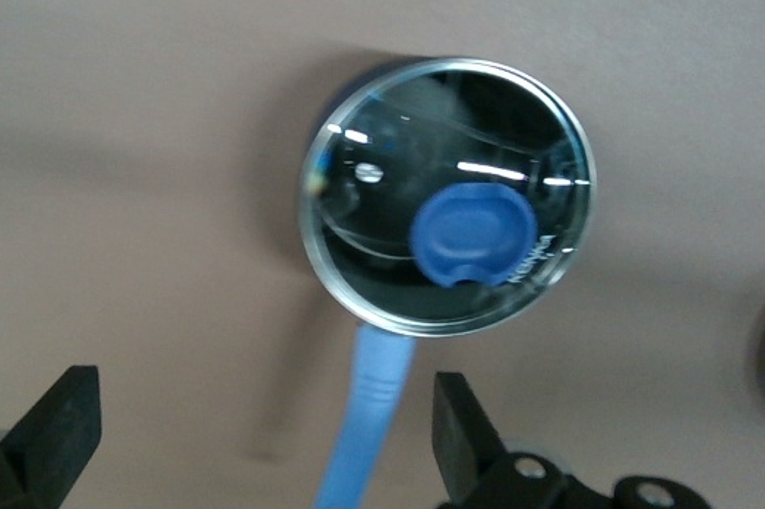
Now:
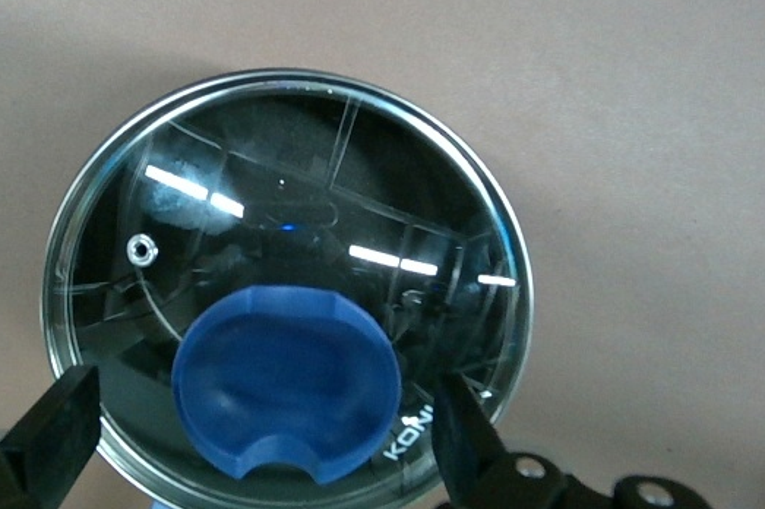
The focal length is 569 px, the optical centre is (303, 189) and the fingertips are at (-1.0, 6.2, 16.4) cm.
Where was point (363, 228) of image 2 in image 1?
[469, 150]
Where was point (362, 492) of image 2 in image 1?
[506, 301]
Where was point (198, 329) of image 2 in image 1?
[423, 211]
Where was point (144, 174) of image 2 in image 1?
[356, 130]
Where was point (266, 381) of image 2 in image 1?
[462, 235]
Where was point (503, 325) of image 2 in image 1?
[574, 199]
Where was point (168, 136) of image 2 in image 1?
[371, 104]
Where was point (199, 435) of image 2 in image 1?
[428, 267]
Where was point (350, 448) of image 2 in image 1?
[506, 266]
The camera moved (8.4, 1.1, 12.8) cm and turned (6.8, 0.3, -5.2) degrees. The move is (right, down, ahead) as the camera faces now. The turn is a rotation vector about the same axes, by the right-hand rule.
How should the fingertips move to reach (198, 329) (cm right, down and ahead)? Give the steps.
Same point in image 1: (423, 211)
Lens distortion: small
Corrected for the turn = (423, 211) rotated by (-6.8, -0.3, 5.2) degrees = (416, 290)
Parallax in x = 416 − 198 = 218 px
Pixels from centre = 416 − 303 = 113 px
Depth = (focal length × move right − pixels from centre × move ahead) / parallax = (569 × 8.4 − 113 × 12.8) / 218 = (4779.6 − 1446.4) / 218 = 3333.2 / 218 = 15.3 cm
Right of the camera = (x − centre x) × depth / focal length = (198 − 303) × 15.3 / 569 = -2.8 cm
Down from the camera = (y − centre y) × depth / focal length = (329 − 189) × 15.3 / 569 = 3.8 cm
From the fingertips = (right, down, depth) − fingertips = (-2.8, 3.8, 15.3) − (-1.0, 6.2, 16.4) = (-1.8, -2.4, -1.1) cm
Would the fingertips close on that exact spot? no
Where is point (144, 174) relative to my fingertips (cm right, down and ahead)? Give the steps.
Same point in image 1: (356, 130)
Lens distortion: small
Corrected for the turn = (356, 130) rotated by (-6.8, -0.3, 5.2) degrees = (355, 203)
Parallax in x = 355 − 144 = 211 px
Pixels from centre = 355 − 303 = 52 px
Depth = (focal length × move right − pixels from centre × move ahead) / parallax = (569 × 8.4 − 52 × 12.8) / 211 = (4779.6 − 665.6) / 211 = 4114 / 211 = 19.5 cm
Right of the camera = (x − centre x) × depth / focal length = (144 − 303) × 19.5 / 569 = -5.4 cm
Down from the camera = (y − centre y) × depth / focal length = (174 − 189) × 19.5 / 569 = -0.5 cm
From the fingertips = (right, down, depth) − fingertips = (-5.4, -0.5, 19.5) − (-1.0, 6.2, 16.4) = (-4.4, -6.7, 3.1) cm
Would the fingertips close on that exact spot? no
